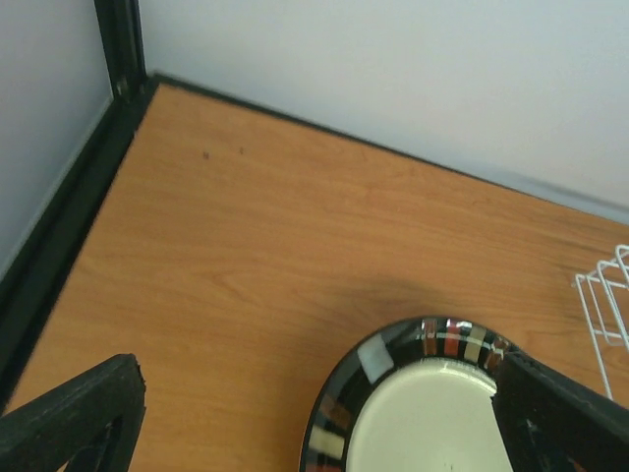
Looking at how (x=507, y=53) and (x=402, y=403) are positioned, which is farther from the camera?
(x=507, y=53)

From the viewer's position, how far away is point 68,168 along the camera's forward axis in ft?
1.241

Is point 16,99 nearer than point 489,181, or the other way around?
point 16,99

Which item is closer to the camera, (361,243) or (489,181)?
(361,243)

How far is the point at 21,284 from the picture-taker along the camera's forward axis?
1.004 feet

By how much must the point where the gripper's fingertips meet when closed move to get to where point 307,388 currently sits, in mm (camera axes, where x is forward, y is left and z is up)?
(205, 5, -84)

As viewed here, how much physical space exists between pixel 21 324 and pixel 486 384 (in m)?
0.356

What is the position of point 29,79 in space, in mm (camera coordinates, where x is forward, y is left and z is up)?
(290, 215, 121)

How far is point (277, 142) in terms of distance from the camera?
412mm

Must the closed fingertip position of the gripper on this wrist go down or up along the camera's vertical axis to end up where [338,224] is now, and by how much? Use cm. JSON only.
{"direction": "up", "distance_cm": 4.7}

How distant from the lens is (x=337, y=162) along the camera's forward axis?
0.423 metres

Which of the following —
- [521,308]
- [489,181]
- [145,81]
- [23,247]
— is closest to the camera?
[23,247]

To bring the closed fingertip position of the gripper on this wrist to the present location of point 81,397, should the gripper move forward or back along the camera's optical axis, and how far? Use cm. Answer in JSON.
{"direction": "back", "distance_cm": 2.3}

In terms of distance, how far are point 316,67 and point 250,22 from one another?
79 mm

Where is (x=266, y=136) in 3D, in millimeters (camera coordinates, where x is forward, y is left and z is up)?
(412, 48, 108)

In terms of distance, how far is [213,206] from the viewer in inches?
13.91

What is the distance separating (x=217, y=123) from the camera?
40.0 cm

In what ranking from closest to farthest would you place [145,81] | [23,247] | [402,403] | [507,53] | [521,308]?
1. [402,403]
2. [23,247]
3. [507,53]
4. [521,308]
5. [145,81]

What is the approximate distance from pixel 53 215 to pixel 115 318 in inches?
5.24

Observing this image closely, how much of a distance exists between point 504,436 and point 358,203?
32.5cm

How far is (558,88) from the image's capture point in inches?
15.09

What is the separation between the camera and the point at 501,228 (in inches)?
17.70

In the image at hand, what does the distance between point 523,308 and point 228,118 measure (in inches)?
14.58

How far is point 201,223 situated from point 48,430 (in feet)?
0.938

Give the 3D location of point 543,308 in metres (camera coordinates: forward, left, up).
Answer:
(0.410, -0.249, -0.076)

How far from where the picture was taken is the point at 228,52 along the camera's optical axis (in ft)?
1.326

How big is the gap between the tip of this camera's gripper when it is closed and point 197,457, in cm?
21.4
